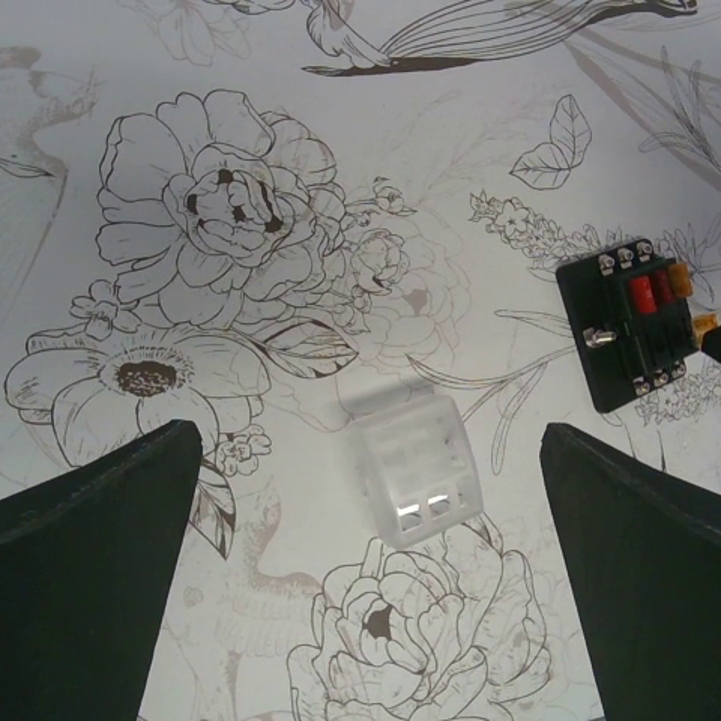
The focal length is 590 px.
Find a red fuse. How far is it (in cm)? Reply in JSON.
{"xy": [640, 289], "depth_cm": 31.1}
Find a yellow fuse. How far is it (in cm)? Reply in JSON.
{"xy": [681, 281], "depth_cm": 31.8}
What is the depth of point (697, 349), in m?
0.331
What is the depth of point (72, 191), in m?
0.231
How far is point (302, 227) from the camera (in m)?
0.267
